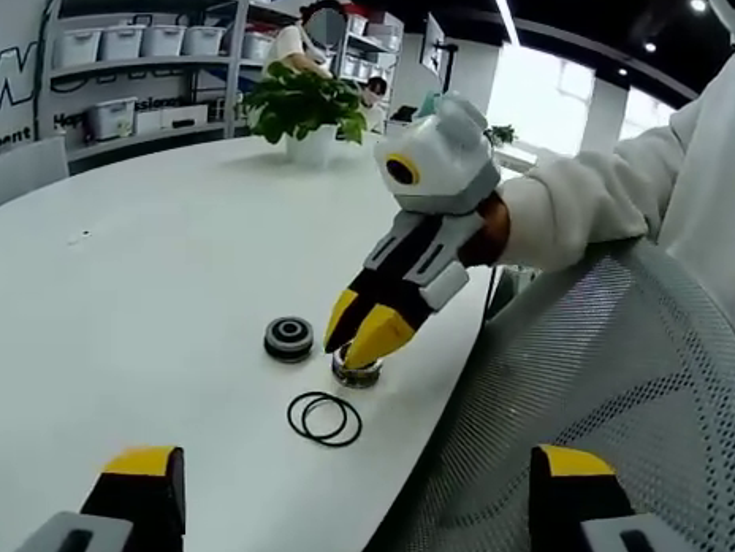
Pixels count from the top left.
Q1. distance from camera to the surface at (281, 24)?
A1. Depth: 262 cm.

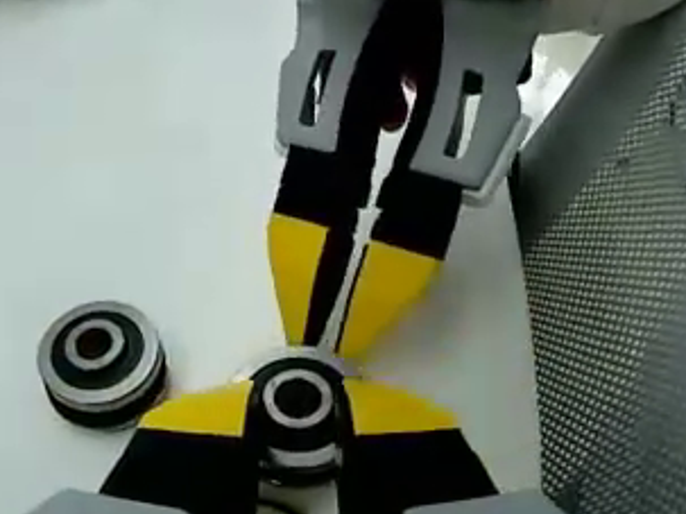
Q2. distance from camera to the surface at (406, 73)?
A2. Depth: 16 cm.

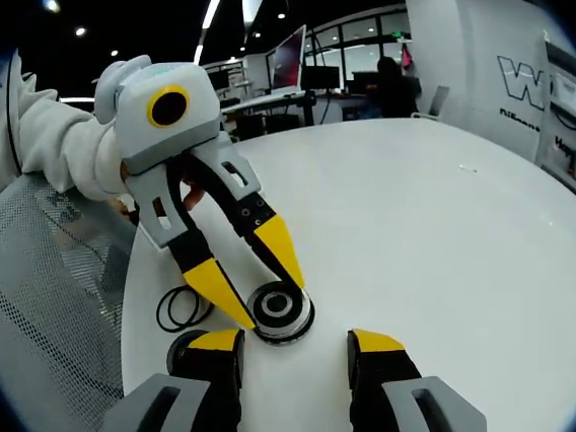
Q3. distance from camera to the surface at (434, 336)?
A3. Depth: 10 cm.

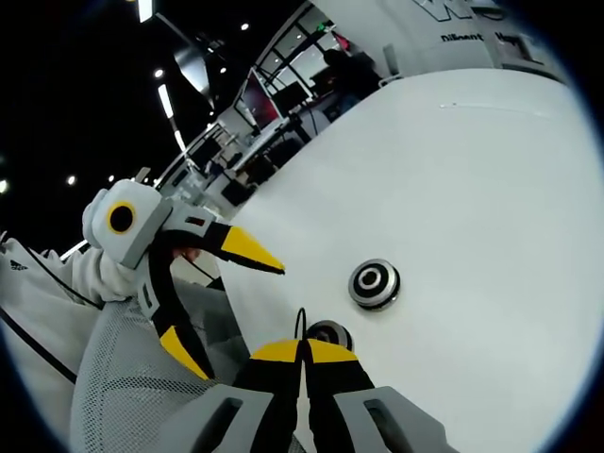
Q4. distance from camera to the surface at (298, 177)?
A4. Depth: 46 cm.

